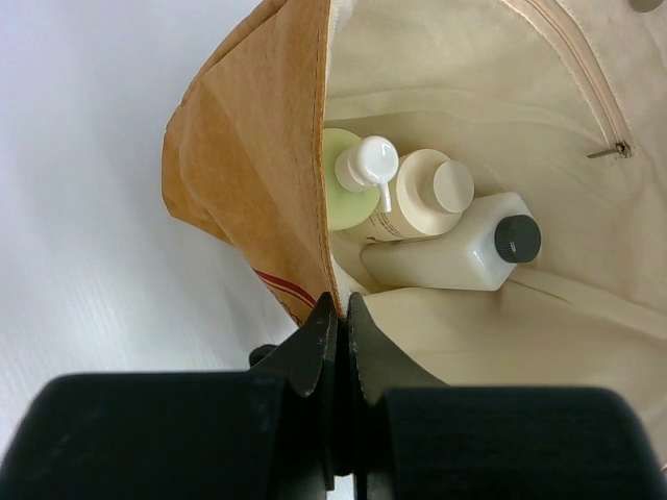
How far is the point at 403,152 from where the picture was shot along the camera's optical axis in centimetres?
34.9

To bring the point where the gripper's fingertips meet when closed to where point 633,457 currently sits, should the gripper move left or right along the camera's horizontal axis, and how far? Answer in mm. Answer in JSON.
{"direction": "right", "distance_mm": 21}

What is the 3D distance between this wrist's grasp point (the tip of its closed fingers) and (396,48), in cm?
18.3

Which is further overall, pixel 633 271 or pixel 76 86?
pixel 76 86

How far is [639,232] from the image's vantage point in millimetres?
246

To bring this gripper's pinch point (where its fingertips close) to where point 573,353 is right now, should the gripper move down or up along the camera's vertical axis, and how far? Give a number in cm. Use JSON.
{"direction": "down", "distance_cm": 4.9}

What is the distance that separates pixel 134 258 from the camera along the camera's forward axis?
0.337 m

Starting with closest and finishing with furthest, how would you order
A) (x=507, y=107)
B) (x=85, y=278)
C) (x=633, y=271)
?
1. (x=633, y=271)
2. (x=507, y=107)
3. (x=85, y=278)

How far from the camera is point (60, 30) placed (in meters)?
0.319

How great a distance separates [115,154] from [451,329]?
310mm

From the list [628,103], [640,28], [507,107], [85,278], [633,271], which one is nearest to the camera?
[640,28]

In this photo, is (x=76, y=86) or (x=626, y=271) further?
(x=76, y=86)

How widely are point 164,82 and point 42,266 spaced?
18.0cm

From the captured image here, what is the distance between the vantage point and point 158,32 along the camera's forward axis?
35.1 cm

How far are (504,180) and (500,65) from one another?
0.096m

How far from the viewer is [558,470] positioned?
29mm

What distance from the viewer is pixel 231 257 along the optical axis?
1.223 ft

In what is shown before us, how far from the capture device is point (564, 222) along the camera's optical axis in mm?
294

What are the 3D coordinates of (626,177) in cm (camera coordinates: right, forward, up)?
(17.4, 24.4, 4.4)

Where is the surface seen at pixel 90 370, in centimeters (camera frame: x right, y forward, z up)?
(-19.7, 32.0, -9.5)

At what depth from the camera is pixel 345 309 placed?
0.408ft

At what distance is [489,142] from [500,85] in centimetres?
4.8

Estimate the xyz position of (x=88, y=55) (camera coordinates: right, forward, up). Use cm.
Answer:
(-20.3, 32.6, 15.8)

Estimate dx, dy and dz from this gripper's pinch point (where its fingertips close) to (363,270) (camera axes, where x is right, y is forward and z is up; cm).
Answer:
(2.3, 25.3, 0.0)

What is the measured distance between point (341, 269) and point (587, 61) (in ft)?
0.800

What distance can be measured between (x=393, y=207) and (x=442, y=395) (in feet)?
0.942

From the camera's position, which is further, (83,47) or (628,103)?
(83,47)
